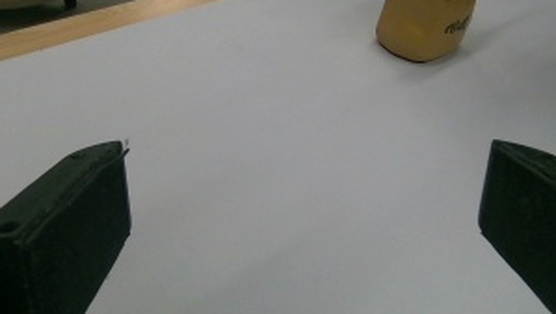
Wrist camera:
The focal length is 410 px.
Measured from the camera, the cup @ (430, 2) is 0.322 m away.
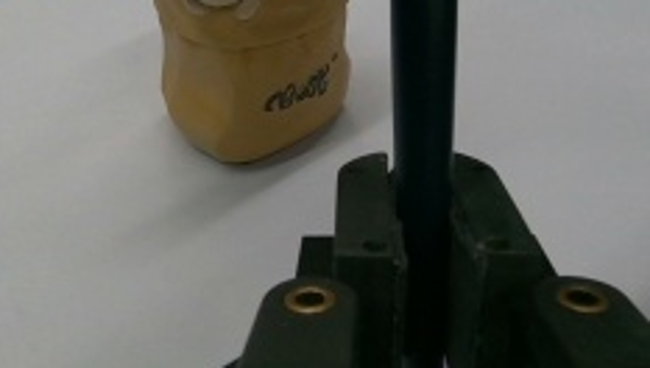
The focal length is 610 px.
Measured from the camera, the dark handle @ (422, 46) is 0.073 m away.
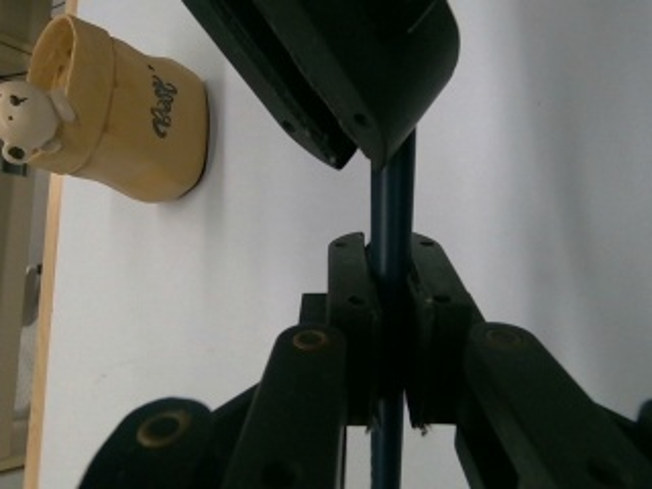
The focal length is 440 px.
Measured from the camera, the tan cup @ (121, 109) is 0.218 m away.
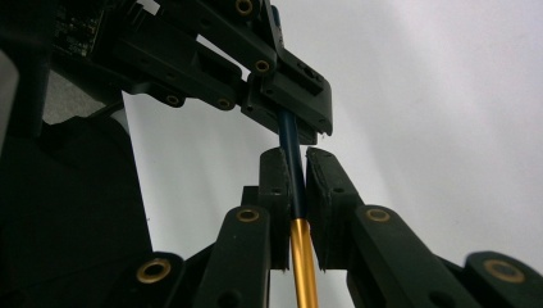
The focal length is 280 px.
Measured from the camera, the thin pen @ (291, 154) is 0.093 m away.
